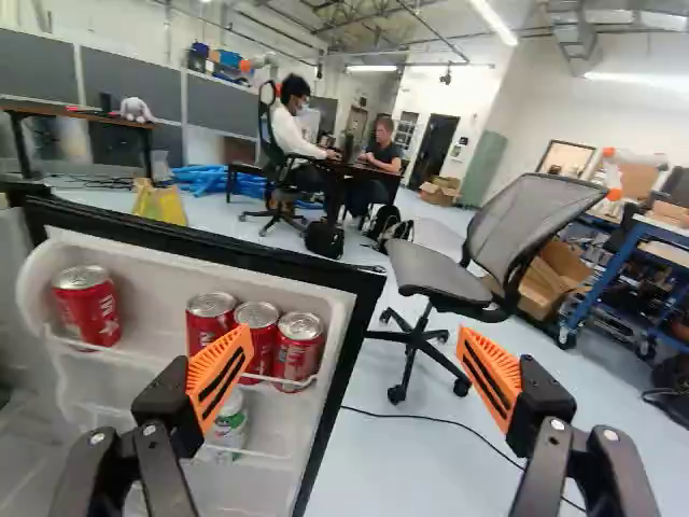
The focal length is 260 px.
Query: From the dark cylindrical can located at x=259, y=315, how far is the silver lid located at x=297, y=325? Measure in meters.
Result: approx. 0.050 meters
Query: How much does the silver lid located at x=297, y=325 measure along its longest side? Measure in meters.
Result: approx. 0.055 meters
